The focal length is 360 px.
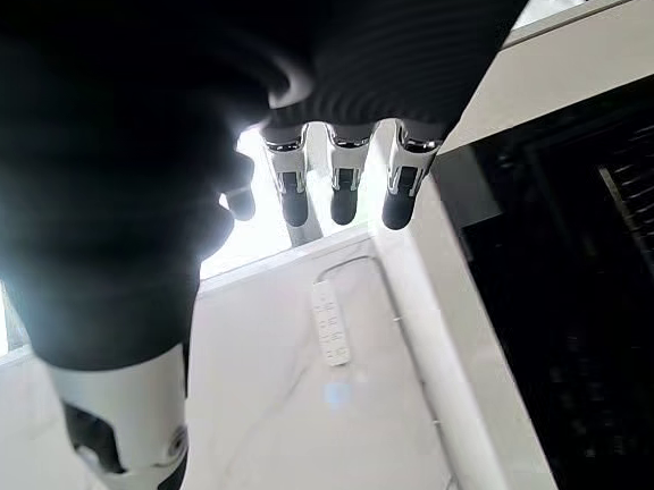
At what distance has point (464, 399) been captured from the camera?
0.337m

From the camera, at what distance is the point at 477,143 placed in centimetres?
35.6

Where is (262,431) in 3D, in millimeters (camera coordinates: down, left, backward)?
(367, 126, -676)

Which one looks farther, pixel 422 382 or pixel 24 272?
pixel 422 382

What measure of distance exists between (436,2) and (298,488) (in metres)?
0.764

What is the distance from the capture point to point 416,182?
16.1 centimetres

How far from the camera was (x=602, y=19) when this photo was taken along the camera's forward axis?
371 mm

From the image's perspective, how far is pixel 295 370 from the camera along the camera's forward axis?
70.8cm

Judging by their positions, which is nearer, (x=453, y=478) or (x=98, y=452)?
(x=98, y=452)

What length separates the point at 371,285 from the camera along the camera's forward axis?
752 millimetres

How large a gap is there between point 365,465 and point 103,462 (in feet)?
2.289

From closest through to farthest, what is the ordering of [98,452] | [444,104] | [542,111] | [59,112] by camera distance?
[59,112] → [98,452] → [444,104] → [542,111]

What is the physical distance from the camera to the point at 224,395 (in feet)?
2.301

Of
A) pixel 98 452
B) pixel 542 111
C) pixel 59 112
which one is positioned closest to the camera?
pixel 59 112

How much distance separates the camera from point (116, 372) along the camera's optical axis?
0.057 metres

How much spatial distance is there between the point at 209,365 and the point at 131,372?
73.4cm

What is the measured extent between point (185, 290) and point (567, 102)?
16.28 inches

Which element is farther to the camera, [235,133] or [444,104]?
[444,104]

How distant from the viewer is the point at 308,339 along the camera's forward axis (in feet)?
2.382

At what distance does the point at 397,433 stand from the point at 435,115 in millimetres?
692

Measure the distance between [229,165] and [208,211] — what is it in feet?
0.034

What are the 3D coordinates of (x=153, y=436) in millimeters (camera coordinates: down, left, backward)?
(37, 34, -66)

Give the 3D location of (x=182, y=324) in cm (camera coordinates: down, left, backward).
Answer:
(1.5, 2.8, -6.7)
